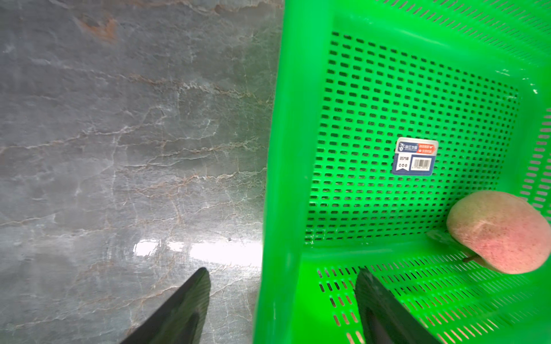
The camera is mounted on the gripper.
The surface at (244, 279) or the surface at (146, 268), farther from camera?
The surface at (244, 279)
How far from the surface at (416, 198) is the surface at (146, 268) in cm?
26.3 centimeters
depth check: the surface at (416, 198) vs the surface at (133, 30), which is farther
The surface at (416, 198)
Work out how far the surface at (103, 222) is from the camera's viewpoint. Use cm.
13.3 centimeters
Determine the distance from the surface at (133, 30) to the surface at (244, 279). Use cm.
19.2 centimeters
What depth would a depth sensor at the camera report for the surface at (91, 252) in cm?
13.5 centimeters
